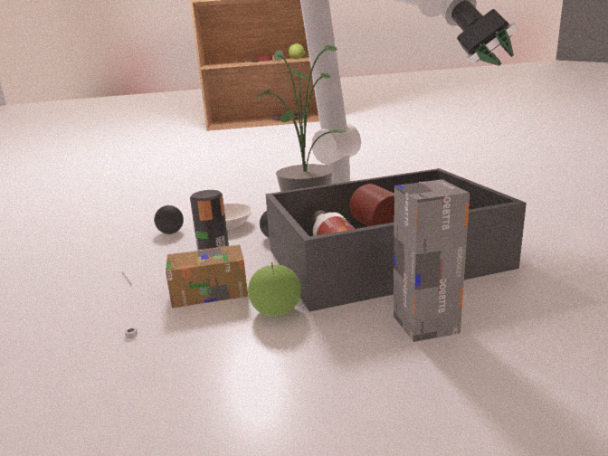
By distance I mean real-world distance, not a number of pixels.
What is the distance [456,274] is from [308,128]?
5.859 feet

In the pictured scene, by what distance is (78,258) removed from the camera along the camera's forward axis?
100.4cm

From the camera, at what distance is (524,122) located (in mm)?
2105

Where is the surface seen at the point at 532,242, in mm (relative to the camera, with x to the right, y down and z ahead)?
(437, 29, 948)

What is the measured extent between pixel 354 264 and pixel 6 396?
50.3 centimetres

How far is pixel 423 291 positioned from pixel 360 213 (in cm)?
28.0

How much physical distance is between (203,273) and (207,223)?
0.193m

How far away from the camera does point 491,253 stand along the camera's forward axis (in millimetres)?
822

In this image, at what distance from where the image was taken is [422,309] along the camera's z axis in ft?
2.134

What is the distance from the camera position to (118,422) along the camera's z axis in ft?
1.801

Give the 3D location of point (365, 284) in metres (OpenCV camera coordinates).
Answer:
(0.097, 0.089, 0.768)

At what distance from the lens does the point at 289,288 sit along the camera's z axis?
0.715m

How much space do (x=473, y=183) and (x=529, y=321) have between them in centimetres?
31.4

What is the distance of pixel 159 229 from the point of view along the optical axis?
1.080 metres

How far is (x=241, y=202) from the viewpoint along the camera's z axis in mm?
1300

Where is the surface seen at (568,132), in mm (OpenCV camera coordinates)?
(990, -358, 1860)

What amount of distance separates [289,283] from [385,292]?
0.556ft

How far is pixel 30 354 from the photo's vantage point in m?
0.684
